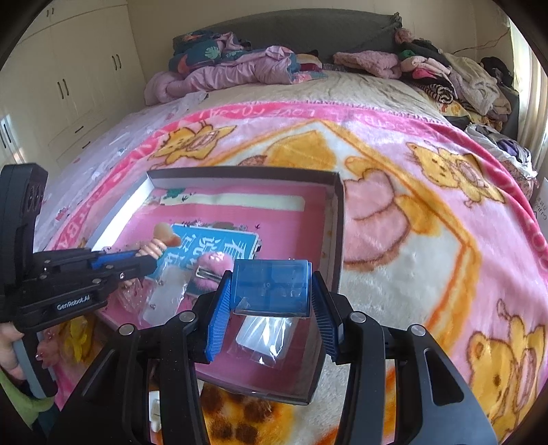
distance from camera to the blanket at (x=428, y=212) ... 22 centimetres
direct distance the blanket at (x=428, y=212)–the spot at pixel (x=398, y=226) ... 6 centimetres
proximity winner the spot at pixel (x=199, y=381) vs the spot at pixel (x=274, y=244) ... the spot at pixel (x=199, y=381)
camera range to the spot at pixel (x=287, y=216) ... 24 centimetres
